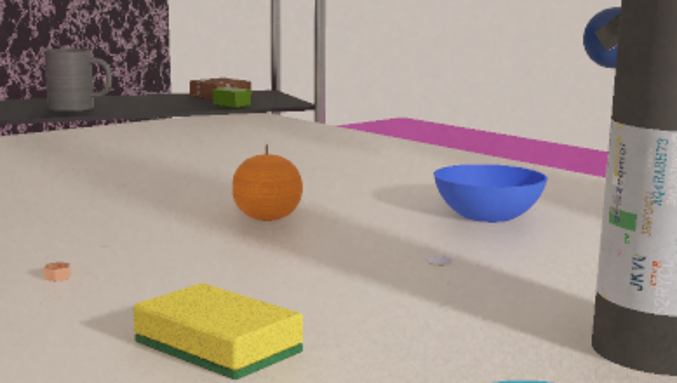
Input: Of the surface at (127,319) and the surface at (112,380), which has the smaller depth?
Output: The surface at (112,380) is nearer.
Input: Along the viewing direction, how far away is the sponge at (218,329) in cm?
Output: Depth: 60.7 centimeters.
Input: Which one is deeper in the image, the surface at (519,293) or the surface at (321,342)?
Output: The surface at (519,293), I'd say.
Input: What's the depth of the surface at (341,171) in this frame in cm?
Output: Estimated at 122.1 centimeters.
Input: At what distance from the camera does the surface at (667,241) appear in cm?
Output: Roughly 59.8 centimeters from the viewpoint.
